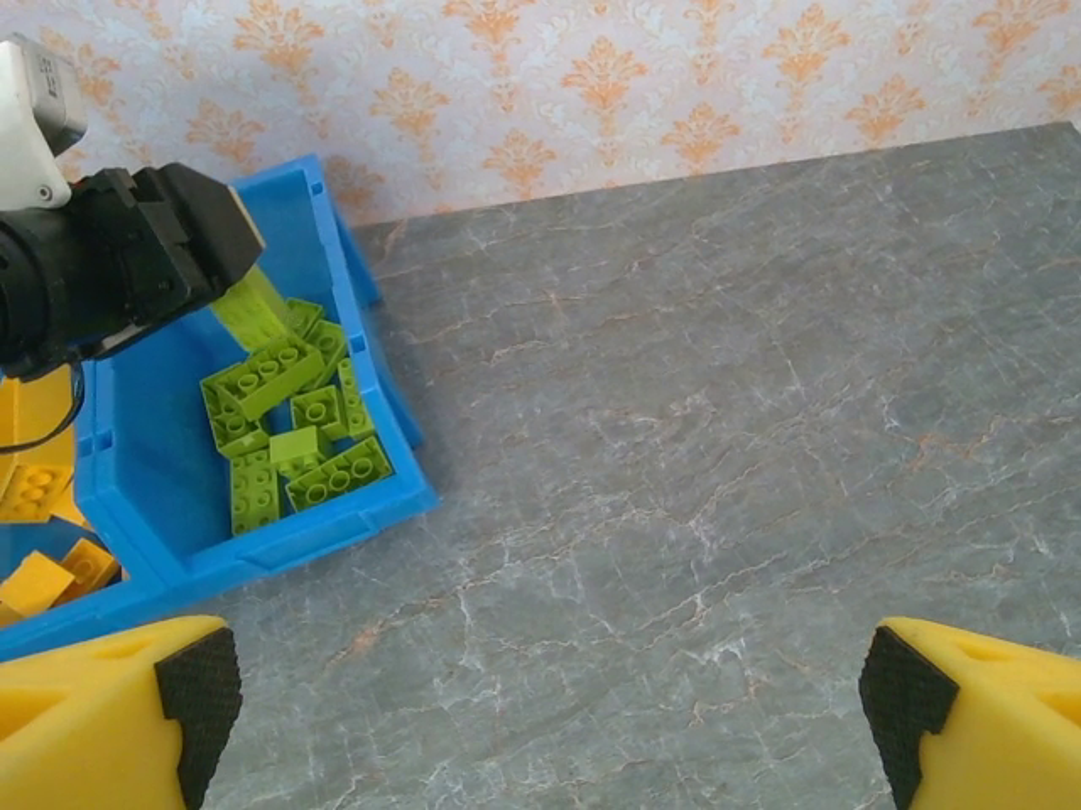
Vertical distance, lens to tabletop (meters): 0.391
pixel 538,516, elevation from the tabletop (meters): 0.000
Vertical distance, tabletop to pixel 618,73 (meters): 0.097
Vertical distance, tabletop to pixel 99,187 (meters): 0.229
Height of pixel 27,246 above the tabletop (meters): 0.239
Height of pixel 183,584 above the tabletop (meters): 0.054
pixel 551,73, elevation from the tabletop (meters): 0.105
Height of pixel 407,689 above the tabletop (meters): 0.000
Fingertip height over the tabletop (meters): 0.294
